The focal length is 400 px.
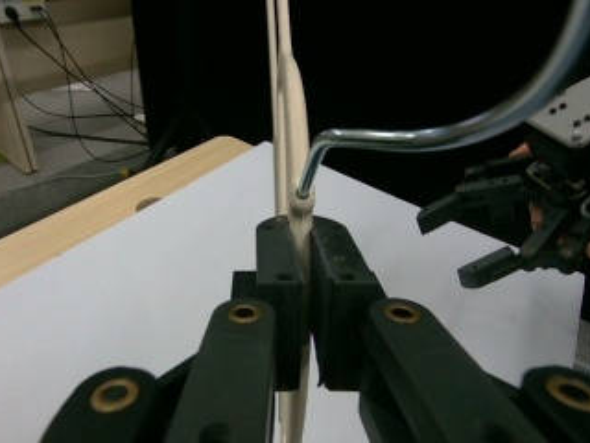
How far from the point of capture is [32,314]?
0.369 m

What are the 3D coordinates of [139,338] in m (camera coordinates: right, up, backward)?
(-0.147, -0.111, -0.367)

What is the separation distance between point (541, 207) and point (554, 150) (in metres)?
0.047

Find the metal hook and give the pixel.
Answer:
(428, 133)

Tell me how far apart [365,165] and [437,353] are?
1.128 meters

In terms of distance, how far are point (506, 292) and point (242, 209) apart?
341mm

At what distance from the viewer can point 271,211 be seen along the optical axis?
552mm

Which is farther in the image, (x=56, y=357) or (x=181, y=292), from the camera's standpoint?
(x=181, y=292)

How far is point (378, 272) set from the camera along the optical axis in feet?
1.600

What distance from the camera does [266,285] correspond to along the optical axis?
78mm

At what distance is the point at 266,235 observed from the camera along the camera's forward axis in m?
0.098

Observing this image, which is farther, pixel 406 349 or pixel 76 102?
pixel 76 102

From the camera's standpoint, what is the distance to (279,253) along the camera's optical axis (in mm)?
89

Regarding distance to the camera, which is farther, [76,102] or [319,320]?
[76,102]

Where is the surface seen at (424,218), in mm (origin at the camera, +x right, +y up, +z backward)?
(112, 2, -356)

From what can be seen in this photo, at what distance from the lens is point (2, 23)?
1281 millimetres

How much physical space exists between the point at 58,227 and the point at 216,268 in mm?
225

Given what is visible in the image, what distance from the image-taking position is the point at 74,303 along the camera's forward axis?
0.386m
